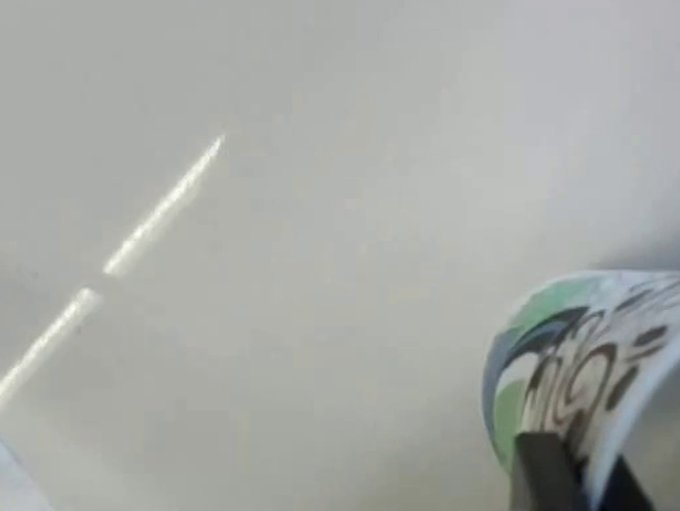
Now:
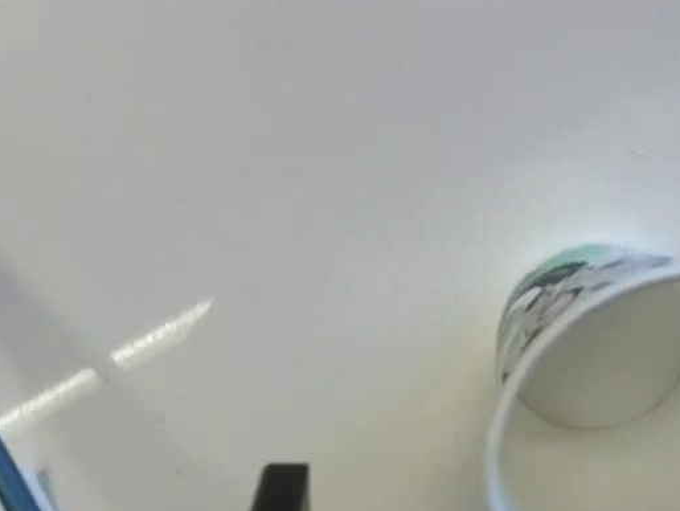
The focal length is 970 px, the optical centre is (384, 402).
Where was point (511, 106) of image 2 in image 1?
out of view
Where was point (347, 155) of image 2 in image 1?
out of view
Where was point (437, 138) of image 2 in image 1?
out of view
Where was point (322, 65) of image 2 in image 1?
out of view
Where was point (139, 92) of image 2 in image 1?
out of view
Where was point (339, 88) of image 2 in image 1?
out of view
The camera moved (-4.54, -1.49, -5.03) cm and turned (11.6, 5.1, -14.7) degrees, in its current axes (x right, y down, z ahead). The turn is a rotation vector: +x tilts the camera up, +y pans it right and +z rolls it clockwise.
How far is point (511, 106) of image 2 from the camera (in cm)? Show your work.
Same point in image 1: out of view, so can't triangulate
Depth by eye ≈ 28.7 cm
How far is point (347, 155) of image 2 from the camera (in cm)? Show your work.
Same point in image 1: out of view, so can't triangulate
Depth by eye ≈ 29.4 cm
